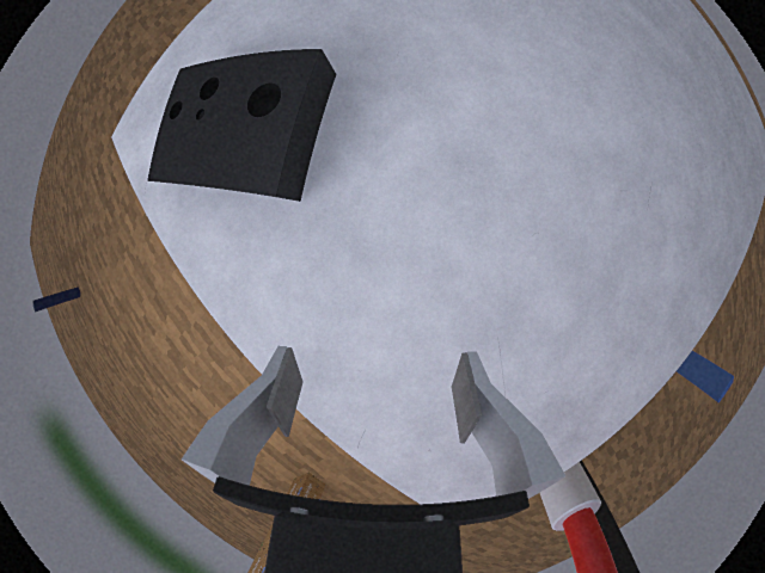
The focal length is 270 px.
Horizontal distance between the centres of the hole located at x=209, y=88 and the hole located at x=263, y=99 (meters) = 0.07 meters
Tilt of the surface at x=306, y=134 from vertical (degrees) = 0°
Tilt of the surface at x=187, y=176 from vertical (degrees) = 90°
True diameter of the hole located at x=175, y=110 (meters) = 0.02 meters
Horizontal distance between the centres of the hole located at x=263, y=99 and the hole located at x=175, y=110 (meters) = 0.11 meters
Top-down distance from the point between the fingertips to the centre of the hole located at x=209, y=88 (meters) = 0.25 meters
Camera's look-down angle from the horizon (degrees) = 76°
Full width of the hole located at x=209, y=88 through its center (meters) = 0.02 meters
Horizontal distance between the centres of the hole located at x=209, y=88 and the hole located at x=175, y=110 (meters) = 0.04 meters
